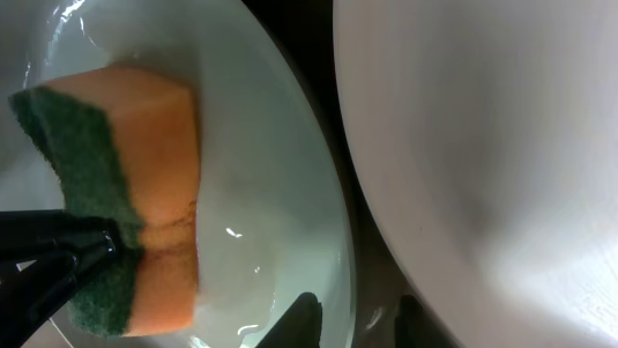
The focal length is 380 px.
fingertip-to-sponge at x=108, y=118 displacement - Left 7 cm; up 4 cm; forward 3 cm
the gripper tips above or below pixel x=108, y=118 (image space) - Below
